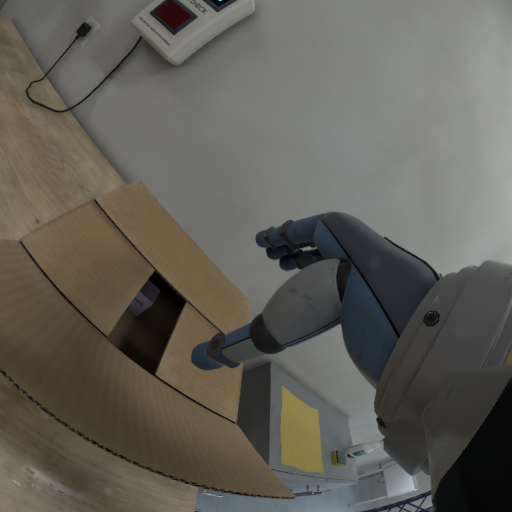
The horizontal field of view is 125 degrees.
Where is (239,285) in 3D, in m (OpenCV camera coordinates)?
(-0.046, 0.083, 0.655)

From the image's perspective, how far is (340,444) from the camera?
0.824 metres

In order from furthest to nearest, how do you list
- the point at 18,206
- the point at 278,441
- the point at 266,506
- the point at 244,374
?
the point at 266,506 → the point at 244,374 → the point at 278,441 → the point at 18,206

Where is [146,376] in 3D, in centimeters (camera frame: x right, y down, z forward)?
(-9.8, 10.7, 17.5)

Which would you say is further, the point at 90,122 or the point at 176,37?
the point at 90,122

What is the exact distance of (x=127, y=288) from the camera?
8.93 inches

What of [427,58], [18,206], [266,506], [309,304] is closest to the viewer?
[309,304]

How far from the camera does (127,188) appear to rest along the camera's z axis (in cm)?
30.4

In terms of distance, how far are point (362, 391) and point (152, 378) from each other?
3.618ft

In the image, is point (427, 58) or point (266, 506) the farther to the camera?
point (266, 506)

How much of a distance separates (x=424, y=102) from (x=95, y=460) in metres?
0.907

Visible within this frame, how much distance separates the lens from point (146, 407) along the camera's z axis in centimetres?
12.8

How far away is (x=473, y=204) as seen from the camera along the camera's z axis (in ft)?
1.604

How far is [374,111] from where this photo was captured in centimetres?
42.0

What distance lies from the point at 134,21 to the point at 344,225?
606 mm

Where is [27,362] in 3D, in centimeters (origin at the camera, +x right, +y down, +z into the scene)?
(-10.6, 5.0, 6.3)

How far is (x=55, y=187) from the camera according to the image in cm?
31.6

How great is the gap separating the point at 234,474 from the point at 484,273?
0.188 m

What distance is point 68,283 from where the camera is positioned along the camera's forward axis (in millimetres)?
165

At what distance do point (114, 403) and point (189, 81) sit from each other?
575 mm

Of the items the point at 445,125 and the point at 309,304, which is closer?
the point at 309,304

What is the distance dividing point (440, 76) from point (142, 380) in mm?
824

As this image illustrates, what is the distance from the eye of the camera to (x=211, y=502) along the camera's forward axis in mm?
805
